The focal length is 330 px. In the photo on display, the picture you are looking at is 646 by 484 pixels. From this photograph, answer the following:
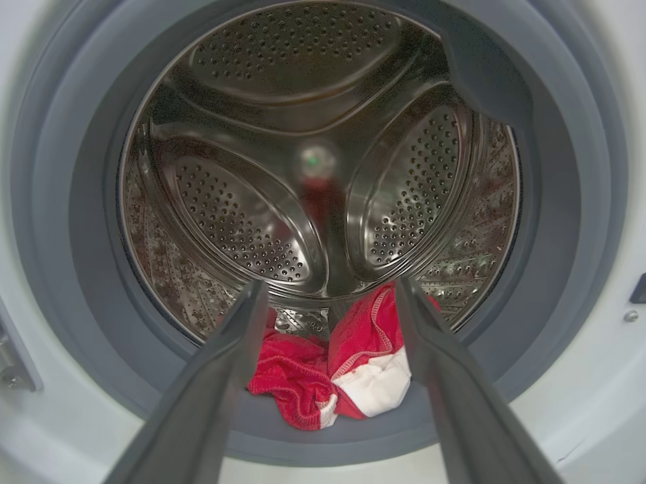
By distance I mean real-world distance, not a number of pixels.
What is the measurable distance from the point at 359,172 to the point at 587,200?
0.343 m

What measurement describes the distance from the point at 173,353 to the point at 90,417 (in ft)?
0.207

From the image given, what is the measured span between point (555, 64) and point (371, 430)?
0.862 ft

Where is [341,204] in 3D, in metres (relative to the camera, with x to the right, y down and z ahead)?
(0.030, -0.060, 0.518)

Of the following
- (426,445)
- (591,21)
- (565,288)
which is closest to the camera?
(591,21)

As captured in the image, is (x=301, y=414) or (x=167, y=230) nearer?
(x=301, y=414)

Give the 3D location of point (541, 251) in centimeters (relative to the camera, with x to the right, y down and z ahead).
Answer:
(14.2, 0.7, 20.7)

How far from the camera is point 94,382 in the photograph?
20.4 cm

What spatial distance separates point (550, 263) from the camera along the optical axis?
201 mm

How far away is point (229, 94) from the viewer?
0.419 metres

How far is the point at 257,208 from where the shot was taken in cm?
51.3

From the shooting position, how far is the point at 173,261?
1.470 ft

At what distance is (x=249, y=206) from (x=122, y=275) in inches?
11.73

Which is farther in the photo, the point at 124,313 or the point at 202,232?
the point at 202,232

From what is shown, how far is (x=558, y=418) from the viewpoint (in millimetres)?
242

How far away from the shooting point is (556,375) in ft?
0.739

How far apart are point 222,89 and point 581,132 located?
15.45 inches

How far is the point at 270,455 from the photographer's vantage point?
250 millimetres

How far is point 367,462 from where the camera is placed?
255mm

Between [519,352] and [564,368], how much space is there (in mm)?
38

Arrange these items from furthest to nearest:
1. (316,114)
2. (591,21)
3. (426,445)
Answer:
(316,114) > (426,445) > (591,21)

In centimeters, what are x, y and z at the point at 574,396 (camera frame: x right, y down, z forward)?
(18.6, 11.5, 23.3)

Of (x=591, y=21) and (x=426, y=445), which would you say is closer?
(x=591, y=21)
